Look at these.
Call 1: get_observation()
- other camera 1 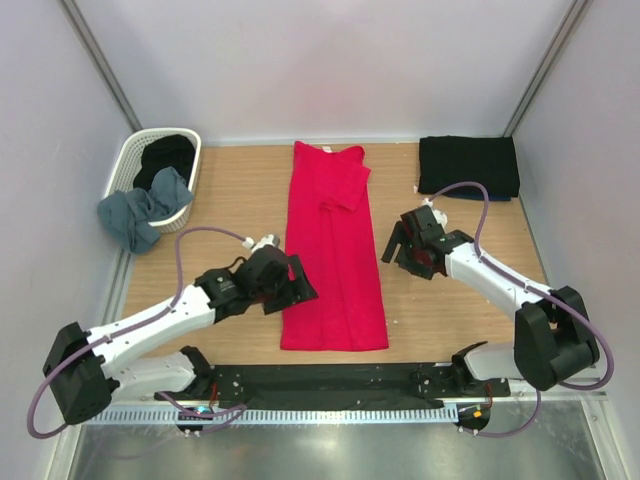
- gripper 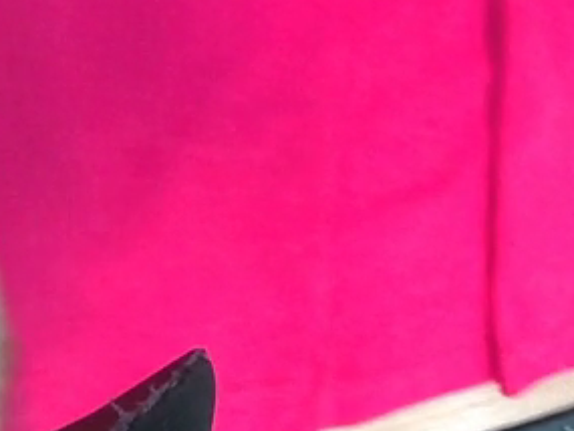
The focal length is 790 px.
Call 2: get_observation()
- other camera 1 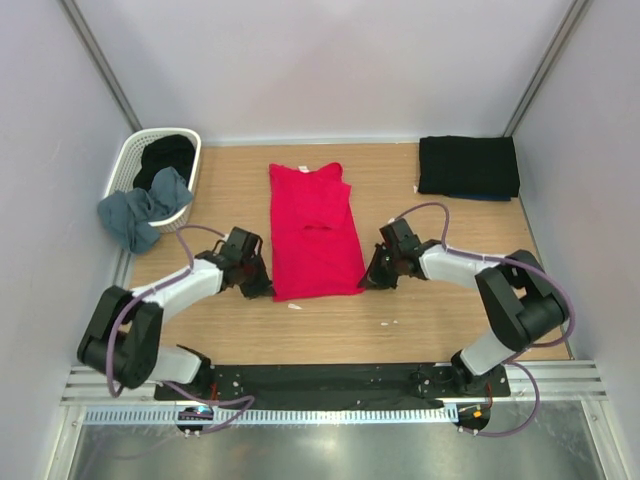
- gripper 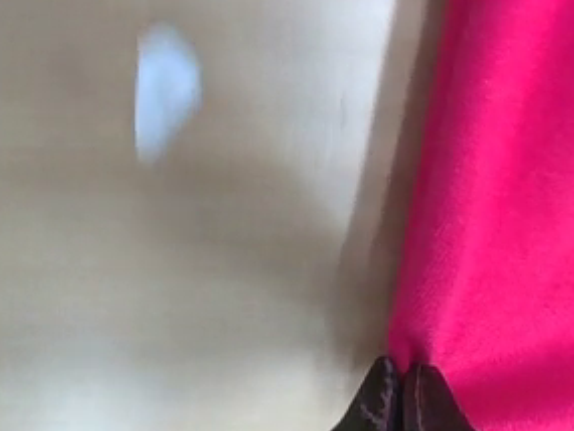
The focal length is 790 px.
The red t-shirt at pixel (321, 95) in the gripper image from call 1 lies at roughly 23.3 cm from the camera.
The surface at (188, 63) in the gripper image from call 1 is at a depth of 21.5 cm.
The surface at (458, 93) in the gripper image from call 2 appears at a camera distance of 13.0 cm.
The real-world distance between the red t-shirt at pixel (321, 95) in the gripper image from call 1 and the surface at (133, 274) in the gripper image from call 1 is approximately 7.3 cm.
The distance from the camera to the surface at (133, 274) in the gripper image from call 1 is 22.8 cm.
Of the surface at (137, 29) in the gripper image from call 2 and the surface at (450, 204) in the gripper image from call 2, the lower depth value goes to the surface at (137, 29) in the gripper image from call 2.
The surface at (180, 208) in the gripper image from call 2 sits 13.1 cm from the camera.
